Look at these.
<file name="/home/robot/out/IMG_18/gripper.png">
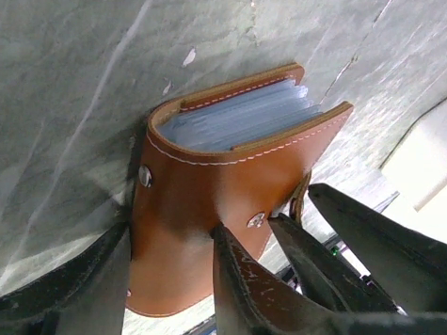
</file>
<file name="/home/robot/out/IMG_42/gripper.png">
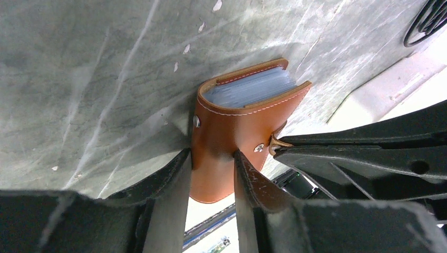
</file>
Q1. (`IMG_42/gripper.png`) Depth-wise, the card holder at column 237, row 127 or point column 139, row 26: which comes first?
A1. Point column 139, row 26

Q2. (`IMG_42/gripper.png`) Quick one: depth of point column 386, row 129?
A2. 144 millimetres

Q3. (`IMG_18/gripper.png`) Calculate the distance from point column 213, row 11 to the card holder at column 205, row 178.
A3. 44 millimetres

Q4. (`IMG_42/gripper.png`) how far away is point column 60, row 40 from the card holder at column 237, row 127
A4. 81 millimetres

